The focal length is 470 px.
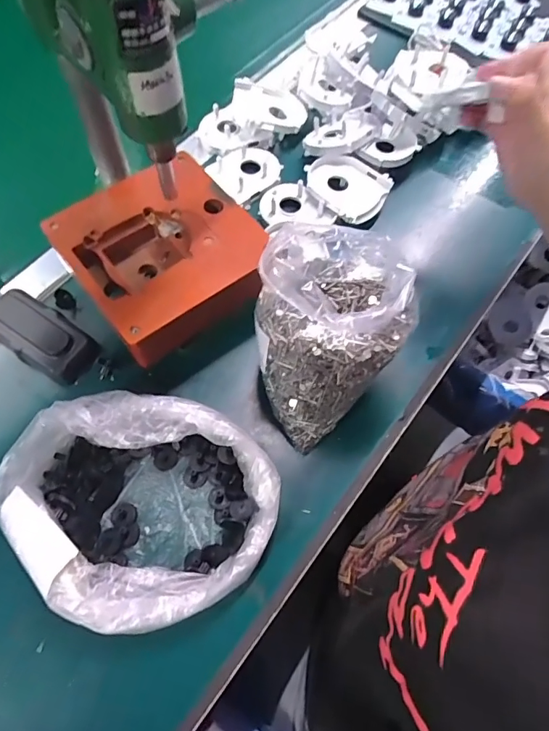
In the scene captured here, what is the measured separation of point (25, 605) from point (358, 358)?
1.013 feet

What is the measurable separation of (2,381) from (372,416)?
0.337m

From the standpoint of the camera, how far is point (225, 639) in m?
0.338

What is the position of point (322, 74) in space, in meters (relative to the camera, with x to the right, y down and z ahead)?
(0.055, -0.331, 0.558)

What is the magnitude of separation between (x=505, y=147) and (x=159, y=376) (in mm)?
329

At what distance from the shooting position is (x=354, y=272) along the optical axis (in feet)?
1.211

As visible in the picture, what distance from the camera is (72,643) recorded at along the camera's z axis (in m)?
0.334

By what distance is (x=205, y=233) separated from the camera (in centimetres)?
41.2

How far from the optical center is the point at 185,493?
1.245ft

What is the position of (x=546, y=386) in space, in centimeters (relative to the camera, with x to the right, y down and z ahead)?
(44.6, 3.5, 75.9)

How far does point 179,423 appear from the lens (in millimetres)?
361

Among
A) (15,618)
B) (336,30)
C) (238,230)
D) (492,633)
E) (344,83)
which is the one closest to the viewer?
(492,633)

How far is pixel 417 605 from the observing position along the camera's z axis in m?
0.220

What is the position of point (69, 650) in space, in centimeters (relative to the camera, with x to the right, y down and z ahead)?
(-15.0, 21.0, 33.1)

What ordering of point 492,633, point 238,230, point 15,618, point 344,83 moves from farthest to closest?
point 344,83 > point 238,230 > point 15,618 > point 492,633

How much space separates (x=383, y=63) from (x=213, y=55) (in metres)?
0.650

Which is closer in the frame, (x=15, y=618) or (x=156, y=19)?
(x=156, y=19)

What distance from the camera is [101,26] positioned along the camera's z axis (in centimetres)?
25.8

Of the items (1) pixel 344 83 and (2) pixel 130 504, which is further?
(1) pixel 344 83

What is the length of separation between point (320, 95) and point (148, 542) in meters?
0.492

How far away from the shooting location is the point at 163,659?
0.333 m

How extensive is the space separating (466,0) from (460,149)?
24.1 centimetres
